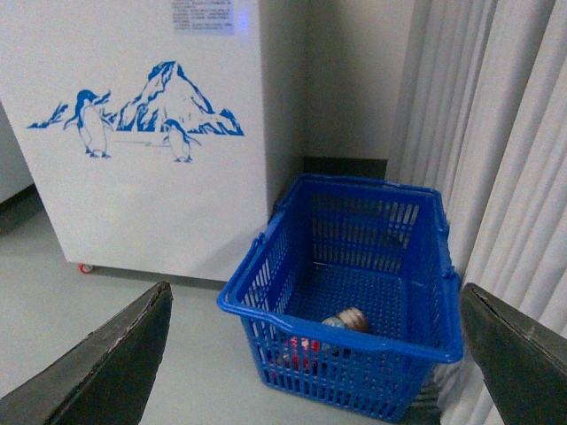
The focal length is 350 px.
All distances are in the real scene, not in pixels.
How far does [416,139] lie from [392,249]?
29.0 centimetres

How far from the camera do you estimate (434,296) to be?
55.4 cm

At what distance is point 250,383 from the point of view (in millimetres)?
656

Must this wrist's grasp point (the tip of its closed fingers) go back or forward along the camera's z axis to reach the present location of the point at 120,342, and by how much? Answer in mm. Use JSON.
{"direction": "back", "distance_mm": 26}

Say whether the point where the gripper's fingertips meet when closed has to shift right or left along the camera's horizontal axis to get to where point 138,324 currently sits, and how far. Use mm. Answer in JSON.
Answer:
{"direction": "left", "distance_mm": 41}

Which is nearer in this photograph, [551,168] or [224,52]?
[551,168]

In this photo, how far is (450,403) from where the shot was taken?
58.1 centimetres

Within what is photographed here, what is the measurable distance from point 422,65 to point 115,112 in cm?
66.7

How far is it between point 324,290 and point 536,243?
0.534m

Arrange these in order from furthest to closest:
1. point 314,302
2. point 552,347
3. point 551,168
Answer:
point 314,302
point 551,168
point 552,347

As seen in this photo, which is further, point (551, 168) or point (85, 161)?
point (85, 161)

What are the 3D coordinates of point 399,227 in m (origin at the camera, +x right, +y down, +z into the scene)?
(0.278, 0.027, 0.849)

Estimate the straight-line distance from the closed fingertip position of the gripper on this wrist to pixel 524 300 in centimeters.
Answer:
39.2

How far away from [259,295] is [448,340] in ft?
1.080

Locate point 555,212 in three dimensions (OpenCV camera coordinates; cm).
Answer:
(26.3, -0.4, 33.7)

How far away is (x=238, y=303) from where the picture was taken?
540mm

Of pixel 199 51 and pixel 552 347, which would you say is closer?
pixel 552 347

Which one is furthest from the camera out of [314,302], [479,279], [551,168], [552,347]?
[314,302]

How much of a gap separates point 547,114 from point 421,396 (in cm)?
50.4

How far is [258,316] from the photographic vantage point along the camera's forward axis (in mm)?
514

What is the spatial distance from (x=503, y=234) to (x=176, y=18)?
0.540 meters

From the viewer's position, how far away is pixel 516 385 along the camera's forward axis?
0.258 feet

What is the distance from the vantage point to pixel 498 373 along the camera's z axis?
84 mm

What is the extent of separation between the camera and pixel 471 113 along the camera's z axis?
1.750 ft

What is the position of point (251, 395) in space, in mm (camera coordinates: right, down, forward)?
(-59, 326, 639)

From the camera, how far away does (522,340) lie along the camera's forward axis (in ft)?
0.250

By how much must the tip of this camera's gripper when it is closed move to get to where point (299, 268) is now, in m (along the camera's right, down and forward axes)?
(0.028, 0.101, 0.738)
